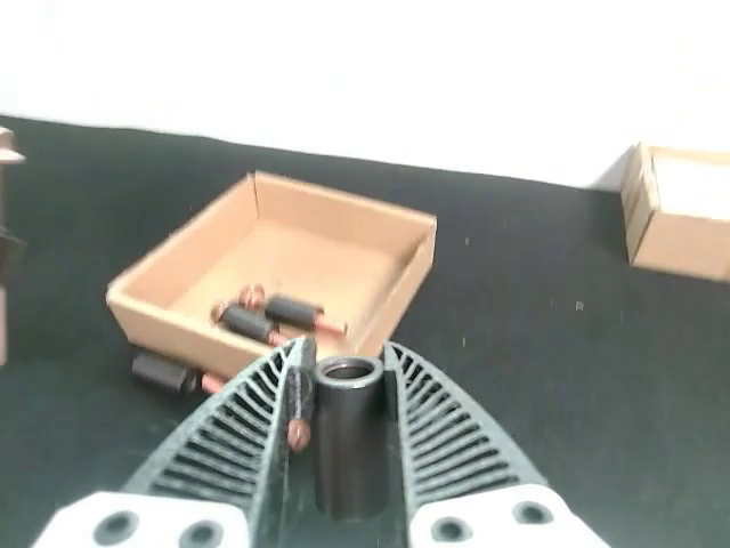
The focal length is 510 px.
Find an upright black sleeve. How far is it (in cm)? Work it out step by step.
Location: (348, 427)
Edges: (350, 356), (350, 520)
Size in pixels = 520 - 356 = 164 px
Actual size ≈ 4.1 cm
Depth = focal length × actual size / size in pixels = 510 × 4.1 / 164 = 12.8 cm
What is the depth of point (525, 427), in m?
0.29
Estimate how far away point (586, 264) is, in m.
0.41
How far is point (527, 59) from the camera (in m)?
0.44
